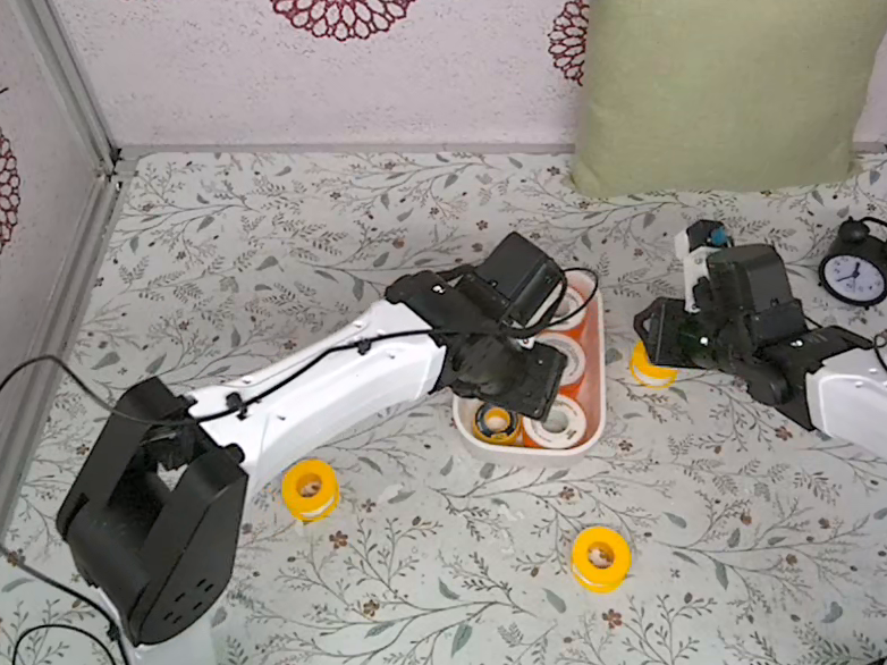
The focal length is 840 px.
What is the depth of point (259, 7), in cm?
110.5
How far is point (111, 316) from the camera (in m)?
1.062
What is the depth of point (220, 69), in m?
1.175
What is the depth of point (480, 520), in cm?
89.2
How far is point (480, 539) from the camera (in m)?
0.884
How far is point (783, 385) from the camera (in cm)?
66.5
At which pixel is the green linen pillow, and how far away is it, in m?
(684, 85), 1.035 m
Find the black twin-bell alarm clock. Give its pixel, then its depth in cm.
(867, 254), 102.1 cm
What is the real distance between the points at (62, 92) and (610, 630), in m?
0.967
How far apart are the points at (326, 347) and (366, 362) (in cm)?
2.9
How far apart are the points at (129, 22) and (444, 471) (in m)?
0.706
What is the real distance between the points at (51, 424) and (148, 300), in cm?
18.7
